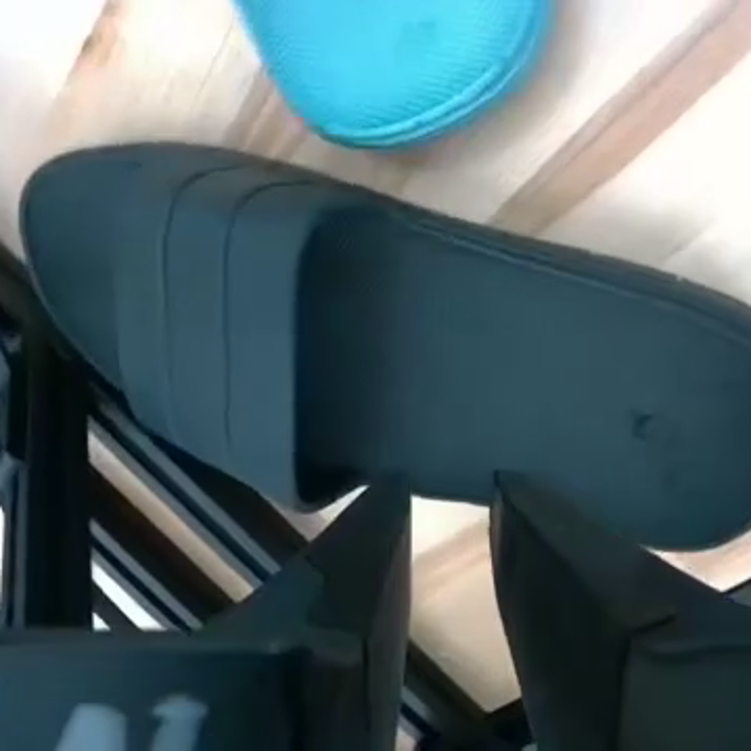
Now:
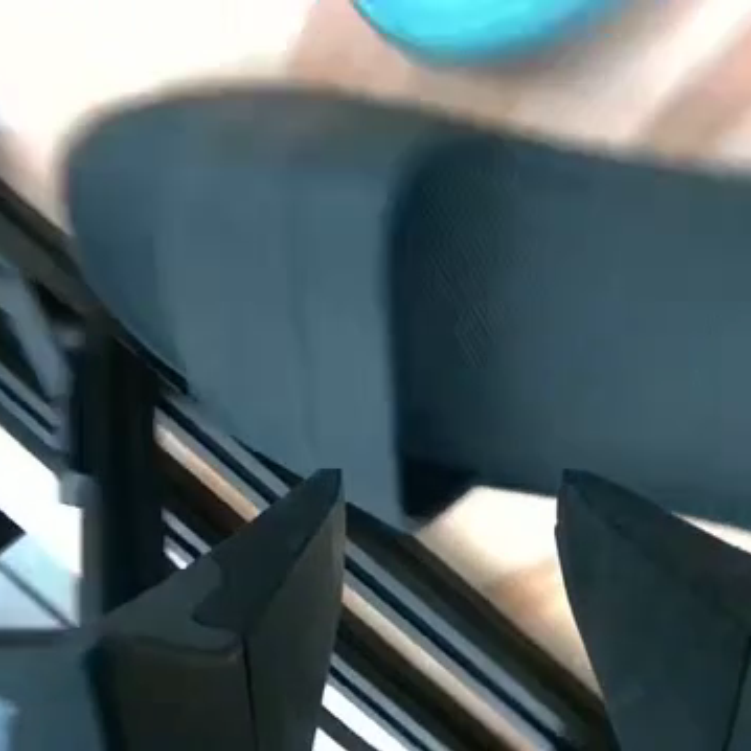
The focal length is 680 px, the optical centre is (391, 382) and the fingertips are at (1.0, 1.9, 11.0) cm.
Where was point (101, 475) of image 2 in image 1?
[36, 463]
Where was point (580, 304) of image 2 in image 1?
[442, 335]
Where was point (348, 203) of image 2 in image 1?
[270, 248]
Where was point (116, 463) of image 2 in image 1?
[48, 461]
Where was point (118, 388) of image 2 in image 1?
[54, 390]
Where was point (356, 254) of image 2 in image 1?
[277, 281]
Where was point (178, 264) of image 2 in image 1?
[132, 283]
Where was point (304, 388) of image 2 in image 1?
[229, 389]
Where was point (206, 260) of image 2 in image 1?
[156, 281]
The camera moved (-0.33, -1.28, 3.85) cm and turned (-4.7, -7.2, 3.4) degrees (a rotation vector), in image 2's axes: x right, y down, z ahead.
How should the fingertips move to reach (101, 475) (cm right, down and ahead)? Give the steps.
Same point in image 1: (36, 463)
Lens distortion: small
With the camera's turn undone = (36, 463) rotated by (4.7, 7.2, -3.4) degrees = (144, 421)
Parallax in y = 421 - 475 = -54 px
Pixels from centre = 421 - 382 = 39 px
Depth = (focal length * move down - pixels from centre * move ahead) / parallax = (680 * (-1.28) - 39 * 3.85) / (-54) = (-870.4 - 150.15) / (-54) = -1020.55 / (-54) = 18.9 cm
Right of the camera = (x - centre x) * depth / focal length = (101 - 391) * 18.9 / 680 = -8.1 cm
Down from the camera = (y - centre y) * depth / focal length = (475 - 382) * 18.9 / 680 = 2.6 cm
Offset = (right, down, depth) - fingertips = (-8.1, 2.6, 18.9) - (1.0, 1.9, 11.0) = (-9.1, 0.7, 7.9) cm
Between the fingers? no
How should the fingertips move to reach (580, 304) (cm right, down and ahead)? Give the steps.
Same point in image 1: (442, 335)
Lens distortion: small
With the camera's turn undone = (442, 335) rotated by (4.7, 7.2, -3.4) degrees = (525, 272)
Parallax in x = 525 - 580 = -55 px
Pixels from centre = 525 - 391 = 134 px
Depth = (focal length * move right - pixels from centre * move ahead) / parallax = (680 * (-0.33) - 134 * 3.85) / (-55) = (-224.4 - 515.9) / (-55) = -740.3 / (-55) = 13.5 cm
Right of the camera = (x - centre x) * depth / focal length = (580 - 391) * 13.5 / 680 = 3.8 cm
Down from the camera = (y - centre y) * depth / focal length = (304 - 382) * 13.5 / 680 = -1.5 cm
Offset = (right, down, depth) - fingertips = (3.8, -1.5, 13.5) - (1.0, 1.9, 11.0) = (2.8, -3.4, 2.5) cm
Between the fingers? no
